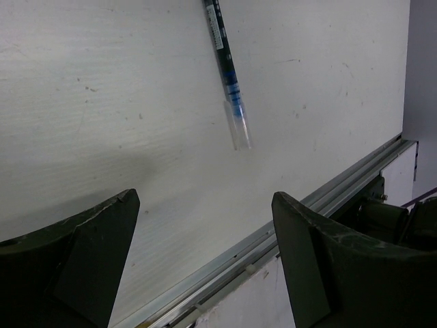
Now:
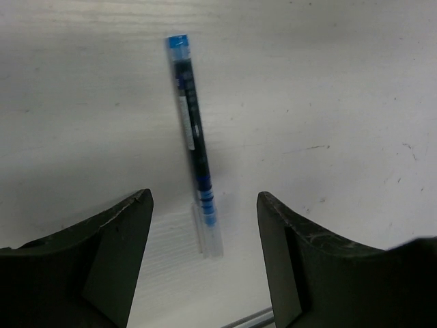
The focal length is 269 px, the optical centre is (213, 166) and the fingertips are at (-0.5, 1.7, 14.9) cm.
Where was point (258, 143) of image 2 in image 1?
[257, 51]
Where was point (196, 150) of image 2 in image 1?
[224, 49]
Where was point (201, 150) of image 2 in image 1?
[227, 48]
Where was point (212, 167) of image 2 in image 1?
[235, 64]
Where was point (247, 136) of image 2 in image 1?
[250, 44]
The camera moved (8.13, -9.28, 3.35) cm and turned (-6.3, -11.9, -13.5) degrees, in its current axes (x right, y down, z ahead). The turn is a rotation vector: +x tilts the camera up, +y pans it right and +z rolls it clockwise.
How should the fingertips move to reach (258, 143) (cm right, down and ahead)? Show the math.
Match in image 1: (257, 51)
Lens distortion: small
Without the rotation = (257, 51) rotated by (6.3, 11.9, 13.5) degrees = (355, 27)
Disparity in y = 27 − 143 = -116 px
Pixels from centre = 27 − 166 = -139 px
Depth = (focal length × move down − pixels from centre × move ahead) / disparity = (269 × (-9.28) − (-139) × 3.35) / (-116) = (-2496.32 − (-465.65)) / (-116) = -2030.67 / (-116) = 17.5 cm
Right of the camera = (x − centre x) × depth / focal length = (258 − 213) × 17.5 / 269 = 2.9 cm
Down from the camera = (y − centre y) × depth / focal length = (143 − 166) × 17.5 / 269 = -1.5 cm
Offset = (right, down, depth) − fingertips = (2.9, -1.5, 17.5) − (-0.5, 1.7, 14.9) = (3.4, -3.2, 2.6) cm
Between the fingers? no
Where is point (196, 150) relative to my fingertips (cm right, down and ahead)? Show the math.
Match in image 1: (224, 49)
Lens distortion: small
Without the rotation = (224, 49) rotated by (6.3, 11.9, 13.5) degrees = (317, 19)
Disparity in y = 19 − 150 = -131 px
Pixels from centre = 19 − 166 = -147 px
Depth = (focal length × move down − pixels from centre × move ahead) / disparity = (269 × (-9.28) − (-147) × 3.35) / (-131) = (-2496.32 − (-492.45)) / (-131) = -2003.87 / (-131) = 15.3 cm
Right of the camera = (x − centre x) × depth / focal length = (196 − 213) × 15.3 / 269 = -1.0 cm
Down from the camera = (y − centre y) × depth / focal length = (150 − 166) × 15.3 / 269 = -0.9 cm
Offset = (right, down, depth) − fingertips = (-1.0, -0.9, 15.3) − (-0.5, 1.7, 14.9) = (-0.5, -2.6, 0.4) cm
Between the fingers? no
